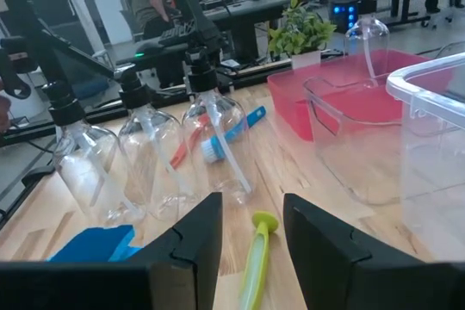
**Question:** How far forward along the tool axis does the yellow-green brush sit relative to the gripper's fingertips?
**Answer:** About 12.3 cm.

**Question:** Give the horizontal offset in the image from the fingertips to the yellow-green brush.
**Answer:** Right 1.7 cm.

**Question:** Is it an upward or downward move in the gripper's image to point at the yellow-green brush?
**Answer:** Down.

